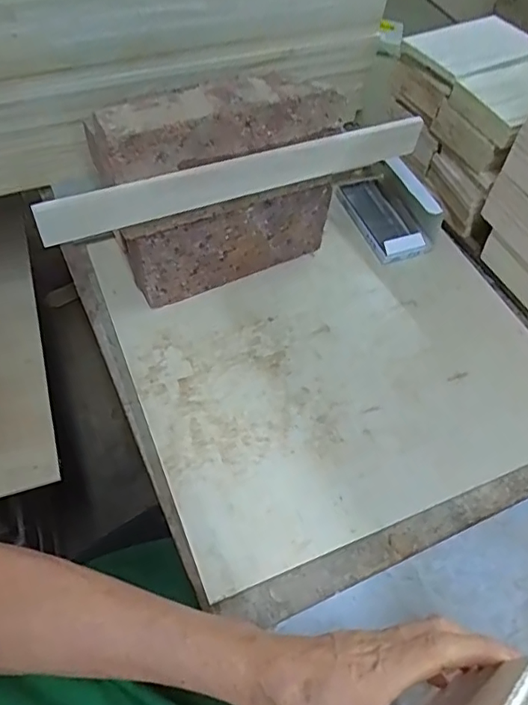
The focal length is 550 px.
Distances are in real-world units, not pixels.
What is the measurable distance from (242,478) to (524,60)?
20.63 inches

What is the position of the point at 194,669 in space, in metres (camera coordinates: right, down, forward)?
(-0.041, 0.188, 0.325)

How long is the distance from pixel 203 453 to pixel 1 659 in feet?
0.671

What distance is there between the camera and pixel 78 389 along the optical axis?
1196mm

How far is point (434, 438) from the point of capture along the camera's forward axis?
1.637ft

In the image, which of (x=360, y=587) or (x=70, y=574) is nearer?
(x=70, y=574)

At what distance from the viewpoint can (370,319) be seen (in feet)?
1.866

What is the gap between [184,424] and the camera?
0.493 metres

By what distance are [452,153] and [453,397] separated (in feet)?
0.933

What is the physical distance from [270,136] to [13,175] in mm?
338

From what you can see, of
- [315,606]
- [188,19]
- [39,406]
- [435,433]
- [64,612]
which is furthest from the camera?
[39,406]

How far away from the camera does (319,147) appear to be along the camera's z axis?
18.90 inches

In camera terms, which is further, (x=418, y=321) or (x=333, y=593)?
(x=418, y=321)

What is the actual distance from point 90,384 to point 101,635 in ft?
3.050

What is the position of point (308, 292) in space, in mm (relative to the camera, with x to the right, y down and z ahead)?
(48, -65, 585)

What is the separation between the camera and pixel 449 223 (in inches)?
25.88

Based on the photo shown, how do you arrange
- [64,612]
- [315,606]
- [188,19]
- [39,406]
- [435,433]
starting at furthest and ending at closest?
[39,406] > [188,19] > [435,433] > [315,606] > [64,612]

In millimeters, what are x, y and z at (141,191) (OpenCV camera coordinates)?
(-96, -126, 430)

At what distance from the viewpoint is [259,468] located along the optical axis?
470 millimetres

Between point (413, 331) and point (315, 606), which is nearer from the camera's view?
point (315, 606)

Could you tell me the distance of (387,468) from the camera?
0.478 metres

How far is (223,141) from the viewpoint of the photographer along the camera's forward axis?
1.411 ft

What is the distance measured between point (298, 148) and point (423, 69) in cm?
24.1
